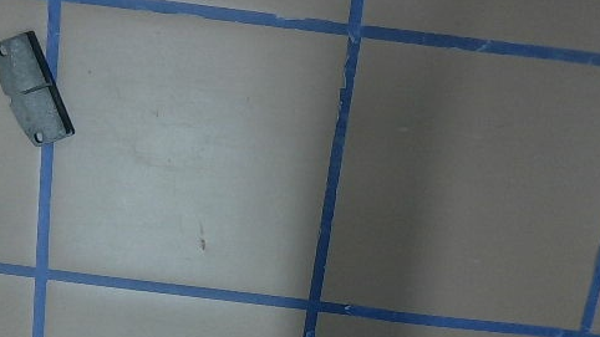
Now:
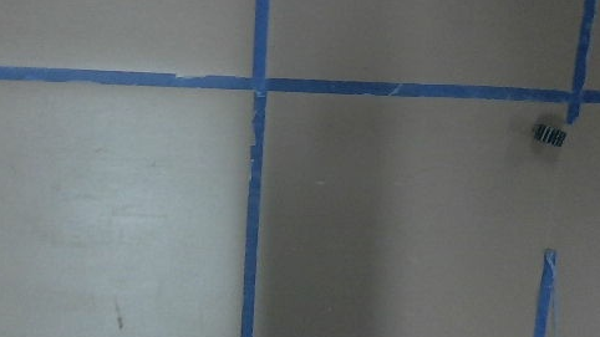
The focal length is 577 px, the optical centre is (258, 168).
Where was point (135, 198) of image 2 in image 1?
[227, 129]
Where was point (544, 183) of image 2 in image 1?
out of view
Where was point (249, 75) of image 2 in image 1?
[346, 21]
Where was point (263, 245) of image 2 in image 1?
[342, 184]
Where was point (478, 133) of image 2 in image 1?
[558, 93]
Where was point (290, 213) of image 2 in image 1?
[371, 155]
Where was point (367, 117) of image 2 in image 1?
[454, 69]
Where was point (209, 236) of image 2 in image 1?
[292, 171]
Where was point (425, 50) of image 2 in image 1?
[516, 9]
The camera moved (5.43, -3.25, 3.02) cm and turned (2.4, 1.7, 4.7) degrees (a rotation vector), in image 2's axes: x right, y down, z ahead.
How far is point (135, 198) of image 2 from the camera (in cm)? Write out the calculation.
Same point in image 1: (227, 129)
Lens distortion: small
Without the rotation = (227, 129) rotated by (-2.4, -1.7, -4.7) degrees = (208, 157)
Parallax in x = 208 - 135 = 73 px
Pixels from centre = 208 - 258 = -50 px
Depth = (focal length × move right - pixels from centre × move ahead) / parallax = (577 × 5.43 - (-50) × 3.02) / 73 = (3133.11 - (-151)) / 73 = 3284.11 / 73 = 45.0 cm
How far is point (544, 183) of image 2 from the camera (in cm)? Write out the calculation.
Same point in image 1: out of view, so can't triangulate
Estimated depth ≈ 45.3 cm
